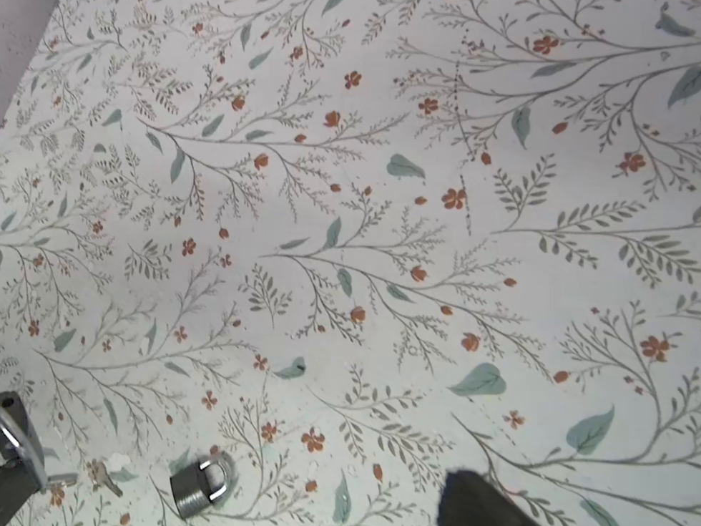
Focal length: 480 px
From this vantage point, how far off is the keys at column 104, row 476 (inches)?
Roughly 15.9 inches.
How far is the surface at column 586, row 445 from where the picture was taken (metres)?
Roughly 0.345 metres.
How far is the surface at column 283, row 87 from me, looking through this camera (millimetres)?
Roughly 470 millimetres.
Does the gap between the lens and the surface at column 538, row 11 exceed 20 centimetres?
Yep.
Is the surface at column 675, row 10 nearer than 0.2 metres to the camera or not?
Nope.
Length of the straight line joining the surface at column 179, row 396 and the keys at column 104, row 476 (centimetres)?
Roughly 10.0 centimetres.
